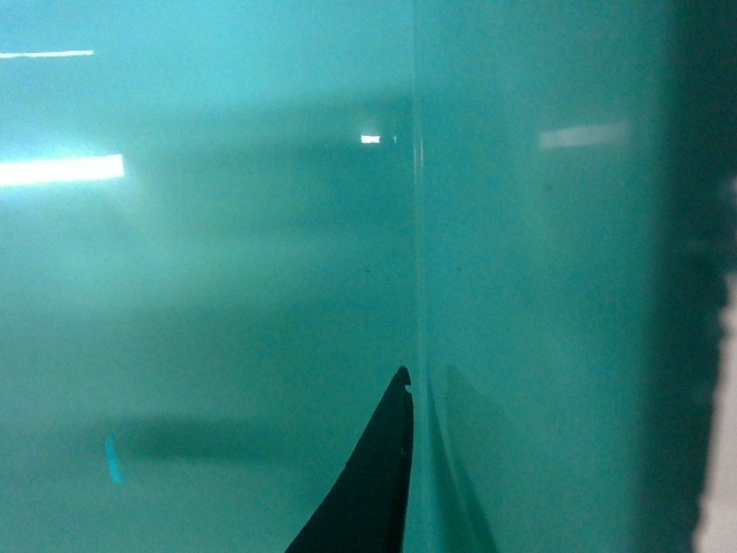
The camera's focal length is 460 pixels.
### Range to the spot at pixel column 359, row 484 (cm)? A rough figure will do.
7 cm

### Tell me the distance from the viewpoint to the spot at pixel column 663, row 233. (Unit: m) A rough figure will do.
0.06 m

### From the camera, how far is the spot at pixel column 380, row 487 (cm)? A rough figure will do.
7 cm

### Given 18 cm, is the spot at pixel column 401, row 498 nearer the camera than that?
yep

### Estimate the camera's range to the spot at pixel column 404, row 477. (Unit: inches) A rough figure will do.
3 in

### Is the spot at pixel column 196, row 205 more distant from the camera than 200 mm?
nope

